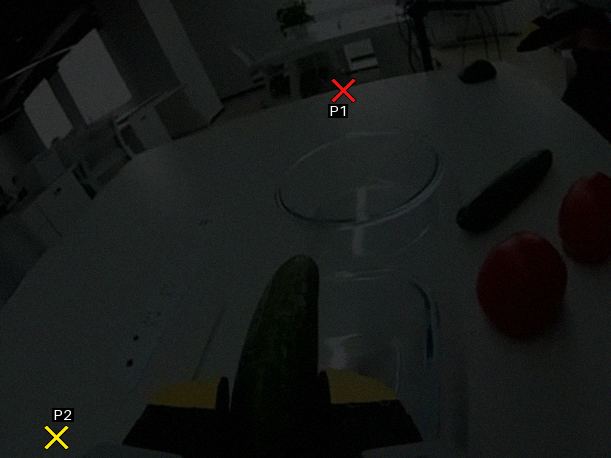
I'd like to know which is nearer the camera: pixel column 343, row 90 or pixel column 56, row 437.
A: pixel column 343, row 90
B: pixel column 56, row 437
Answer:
B
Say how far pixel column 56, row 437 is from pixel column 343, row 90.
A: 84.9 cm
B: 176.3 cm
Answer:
A
